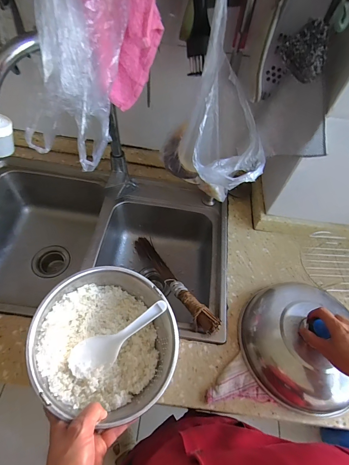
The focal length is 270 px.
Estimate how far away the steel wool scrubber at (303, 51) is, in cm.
40.9
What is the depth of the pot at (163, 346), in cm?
41.8
